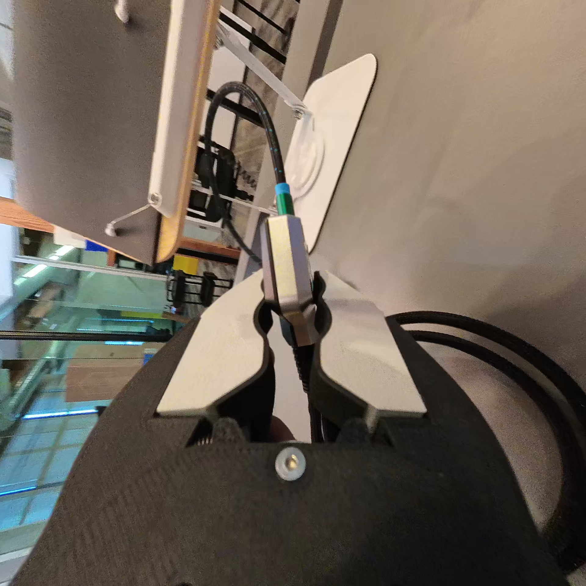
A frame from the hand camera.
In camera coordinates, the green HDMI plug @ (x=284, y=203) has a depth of 4.4 in.
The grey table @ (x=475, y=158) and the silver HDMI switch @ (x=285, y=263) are 6.1 in apart.
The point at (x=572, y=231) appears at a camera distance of 4.6 in.
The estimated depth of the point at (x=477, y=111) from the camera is 6.3 in.
